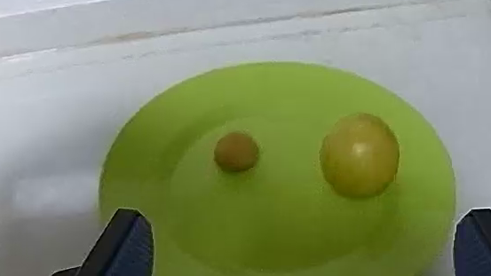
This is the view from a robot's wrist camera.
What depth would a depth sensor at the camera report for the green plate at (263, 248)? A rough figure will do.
About 31 cm
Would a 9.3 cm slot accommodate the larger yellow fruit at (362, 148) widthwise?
Yes
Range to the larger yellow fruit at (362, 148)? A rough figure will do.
About 32 cm
